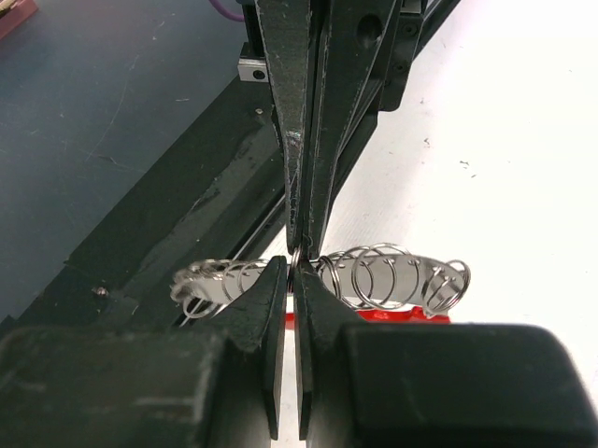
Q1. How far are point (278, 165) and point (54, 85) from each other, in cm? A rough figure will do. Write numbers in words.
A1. thirty-one centimetres

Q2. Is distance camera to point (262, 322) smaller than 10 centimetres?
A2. yes

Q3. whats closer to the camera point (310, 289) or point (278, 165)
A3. point (310, 289)

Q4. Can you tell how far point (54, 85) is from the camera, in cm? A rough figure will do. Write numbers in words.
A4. forty-five centimetres

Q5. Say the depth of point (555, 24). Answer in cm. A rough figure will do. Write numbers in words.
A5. forty-two centimetres

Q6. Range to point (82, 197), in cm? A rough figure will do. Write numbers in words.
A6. thirty-eight centimetres

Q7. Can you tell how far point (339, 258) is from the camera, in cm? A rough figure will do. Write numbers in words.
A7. fourteen centimetres

